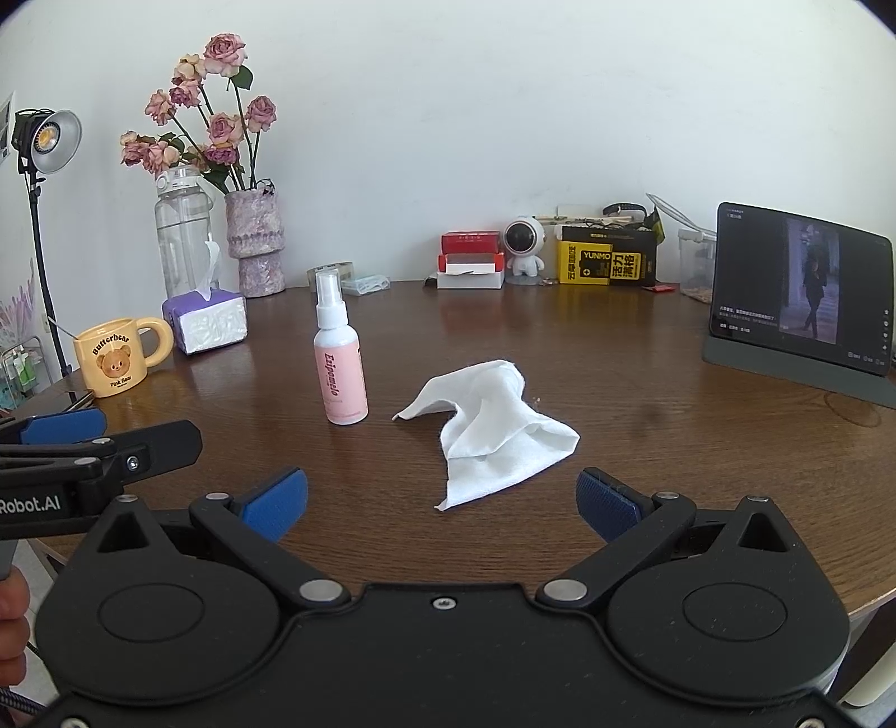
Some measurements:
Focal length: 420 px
Question: Which direction, right or left, would a camera pan that heads toward the yellow mug?
Answer: left

Question: In a horizontally flipped print of this photo, which half, right or left, should you tell a friend to check for the yellow mug?
Answer: right

Question: Starting at the bottle seen at column 337, row 350 and applying the offset to the white tissue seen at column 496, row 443 twice, on which side of the white tissue do you land, right or left?
Answer: right

Question: Which of the yellow mug or the white tissue could the wrist camera touch with a shorter straight move?
Answer: the white tissue

Question: If a lamp at the camera lit two equally pale objects, which would get more light, the yellow mug or the white tissue?
Answer: the white tissue

Question: After mirroring the image left-to-right, would the white tissue sit to the right or left of the bottle seen at column 337, row 350?
Answer: left

